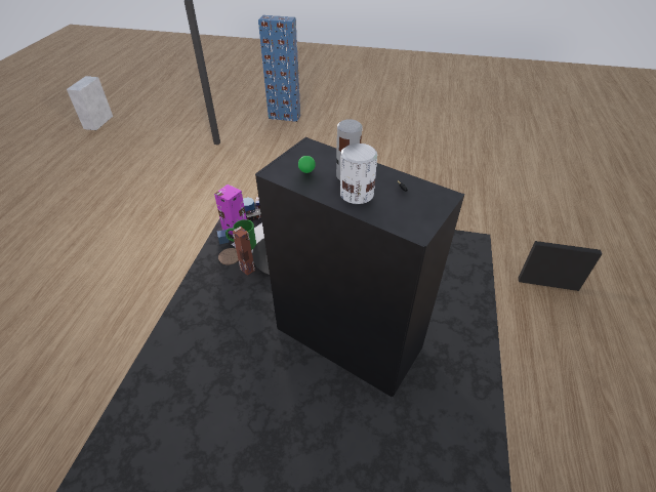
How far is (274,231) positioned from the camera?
1.106 m

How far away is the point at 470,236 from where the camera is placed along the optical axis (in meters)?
1.766

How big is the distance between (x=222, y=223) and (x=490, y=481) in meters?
1.271

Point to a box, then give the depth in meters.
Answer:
[230,206], 1.655 meters

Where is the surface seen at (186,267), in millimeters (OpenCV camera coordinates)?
(-920, 136, 2806)

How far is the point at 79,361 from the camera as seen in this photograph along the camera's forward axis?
2315mm

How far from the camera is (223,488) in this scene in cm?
109.8

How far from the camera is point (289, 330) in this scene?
1.398 metres

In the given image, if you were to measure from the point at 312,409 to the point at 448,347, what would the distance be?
47.8cm

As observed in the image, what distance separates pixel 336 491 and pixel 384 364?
0.337m

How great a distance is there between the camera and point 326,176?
39.62 inches

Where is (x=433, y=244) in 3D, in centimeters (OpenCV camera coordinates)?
(21.5, -0.3, 88.5)

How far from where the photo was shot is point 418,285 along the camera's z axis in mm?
929

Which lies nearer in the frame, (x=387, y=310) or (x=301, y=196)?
(x=301, y=196)

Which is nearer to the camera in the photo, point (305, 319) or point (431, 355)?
point (305, 319)

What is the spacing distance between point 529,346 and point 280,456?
1737mm

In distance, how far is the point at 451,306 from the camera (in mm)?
1508

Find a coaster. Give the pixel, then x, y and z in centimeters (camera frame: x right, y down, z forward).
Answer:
[229, 256], at (-38.3, 4.2, 167.8)

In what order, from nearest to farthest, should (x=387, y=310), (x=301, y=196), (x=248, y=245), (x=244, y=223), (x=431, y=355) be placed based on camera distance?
(x=301, y=196)
(x=387, y=310)
(x=431, y=355)
(x=248, y=245)
(x=244, y=223)

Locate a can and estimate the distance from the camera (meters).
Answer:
(358, 173), 0.873 meters
